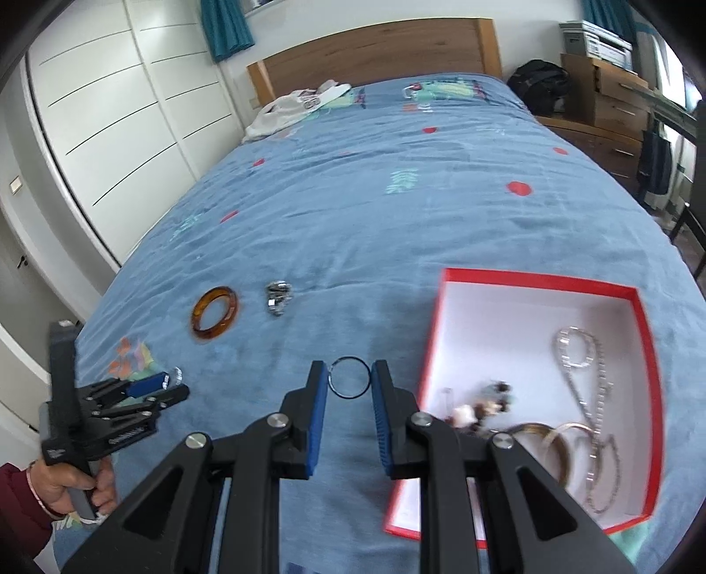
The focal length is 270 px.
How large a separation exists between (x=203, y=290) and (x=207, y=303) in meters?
0.03

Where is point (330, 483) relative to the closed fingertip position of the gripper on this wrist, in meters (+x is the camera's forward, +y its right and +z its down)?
(0.034, -0.014, 0.098)

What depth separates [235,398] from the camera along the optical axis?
235 millimetres

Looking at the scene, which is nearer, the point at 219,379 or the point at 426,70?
the point at 219,379

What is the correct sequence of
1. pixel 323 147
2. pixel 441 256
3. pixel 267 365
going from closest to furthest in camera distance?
pixel 267 365, pixel 441 256, pixel 323 147

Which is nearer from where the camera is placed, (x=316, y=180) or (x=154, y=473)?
(x=154, y=473)

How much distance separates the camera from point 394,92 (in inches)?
38.41

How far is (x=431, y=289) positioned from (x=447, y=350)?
67mm

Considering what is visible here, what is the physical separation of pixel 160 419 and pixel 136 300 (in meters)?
0.30

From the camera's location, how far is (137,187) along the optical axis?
93.8 centimetres

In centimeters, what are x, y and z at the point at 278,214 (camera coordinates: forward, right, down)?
(44.8, -12.2, -14.6)

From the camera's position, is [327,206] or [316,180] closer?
[327,206]

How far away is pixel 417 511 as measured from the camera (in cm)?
13.9

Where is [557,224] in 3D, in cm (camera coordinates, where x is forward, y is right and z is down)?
(26.6, 27.1, -9.5)

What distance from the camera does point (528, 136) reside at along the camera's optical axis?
50.4 cm

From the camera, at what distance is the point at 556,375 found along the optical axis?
166 mm

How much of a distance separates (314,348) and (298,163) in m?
0.55

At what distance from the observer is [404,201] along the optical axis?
378 millimetres

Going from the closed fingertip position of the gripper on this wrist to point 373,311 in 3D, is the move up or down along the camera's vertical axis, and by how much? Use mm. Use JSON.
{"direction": "up", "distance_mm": 23}

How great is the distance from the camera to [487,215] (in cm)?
31.2

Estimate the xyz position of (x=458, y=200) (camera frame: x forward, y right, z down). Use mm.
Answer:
(353, 159, -142)

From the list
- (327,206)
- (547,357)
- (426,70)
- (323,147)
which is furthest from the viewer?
(426,70)

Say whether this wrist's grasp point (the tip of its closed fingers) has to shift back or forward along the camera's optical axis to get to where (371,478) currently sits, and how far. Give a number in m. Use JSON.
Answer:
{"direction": "forward", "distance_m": 0.030}

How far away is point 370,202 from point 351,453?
13.51 inches

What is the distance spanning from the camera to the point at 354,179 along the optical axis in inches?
18.48

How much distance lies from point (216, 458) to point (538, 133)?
907 millimetres

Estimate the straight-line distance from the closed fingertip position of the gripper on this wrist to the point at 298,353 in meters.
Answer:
0.13
